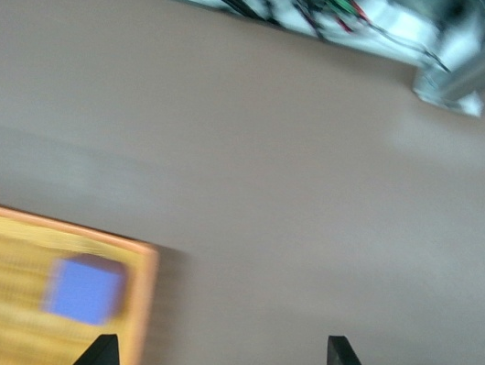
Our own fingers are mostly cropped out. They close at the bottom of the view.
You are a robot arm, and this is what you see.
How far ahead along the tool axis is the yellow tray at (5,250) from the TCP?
0.278 m.

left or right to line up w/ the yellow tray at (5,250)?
Looks like left.

